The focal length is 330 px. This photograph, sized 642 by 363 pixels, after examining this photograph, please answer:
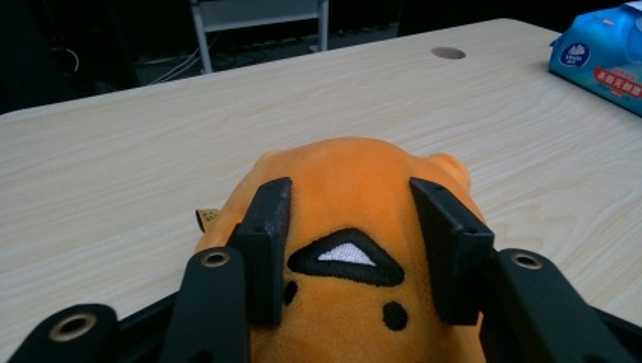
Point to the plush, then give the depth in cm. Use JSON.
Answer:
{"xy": [356, 188], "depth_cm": 9.7}

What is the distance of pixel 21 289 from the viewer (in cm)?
19.4

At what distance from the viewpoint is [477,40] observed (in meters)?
0.528

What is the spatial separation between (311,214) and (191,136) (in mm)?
255

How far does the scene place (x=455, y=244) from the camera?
7.4cm

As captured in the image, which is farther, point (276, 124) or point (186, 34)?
point (186, 34)

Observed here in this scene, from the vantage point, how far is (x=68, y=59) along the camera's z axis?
1.320m

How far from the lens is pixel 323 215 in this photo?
0.307 feet

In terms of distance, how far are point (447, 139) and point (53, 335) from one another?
0.318 metres

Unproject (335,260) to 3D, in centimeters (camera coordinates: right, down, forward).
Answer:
(0.4, 2.1, 8.7)

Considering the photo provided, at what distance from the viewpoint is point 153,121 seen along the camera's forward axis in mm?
331

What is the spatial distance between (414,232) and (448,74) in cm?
39.4

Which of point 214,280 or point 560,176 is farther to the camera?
point 560,176

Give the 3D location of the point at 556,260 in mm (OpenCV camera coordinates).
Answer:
(155, 52, 215)

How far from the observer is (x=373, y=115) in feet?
1.140

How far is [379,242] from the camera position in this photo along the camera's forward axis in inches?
3.52

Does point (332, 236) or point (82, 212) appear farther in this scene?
point (82, 212)

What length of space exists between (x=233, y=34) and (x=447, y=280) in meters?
2.463
